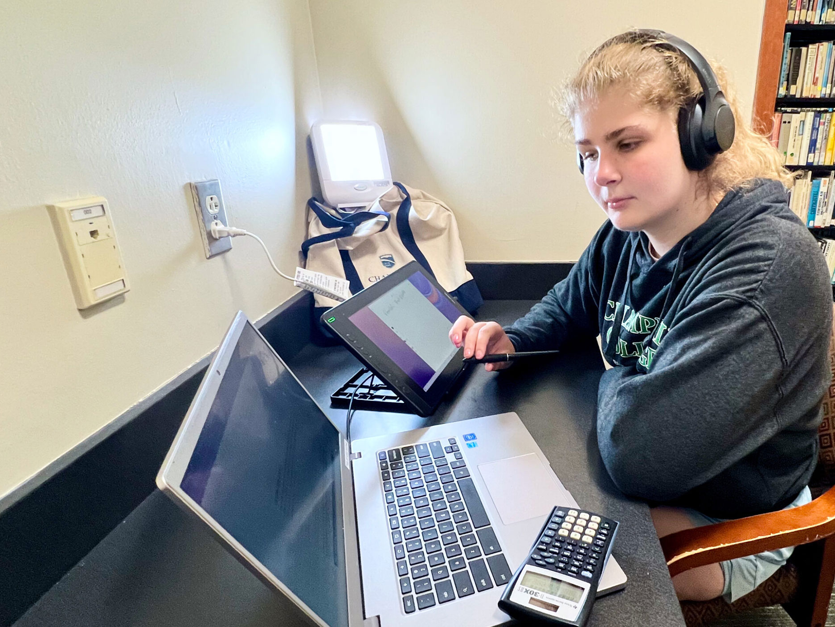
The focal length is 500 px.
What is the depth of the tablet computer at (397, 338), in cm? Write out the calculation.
Edges: (329, 309), (433, 412)
Real size ≈ 23.9 cm
Apparent size = √((433 − 329)² + (412 − 309)²) = 146 px
Depth = focal length × real size ÷ apparent size = 500 × 23.9 ÷ 146 = 81.8 cm
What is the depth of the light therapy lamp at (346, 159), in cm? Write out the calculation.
Edges: (351, 120), (351, 208)
Real size ≈ 21.8 cm
Apparent size = 208 − 120 = 88 px
Depth = focal length × real size ÷ apparent size = 500 × 21.8 ÷ 88 = 123.9 cm
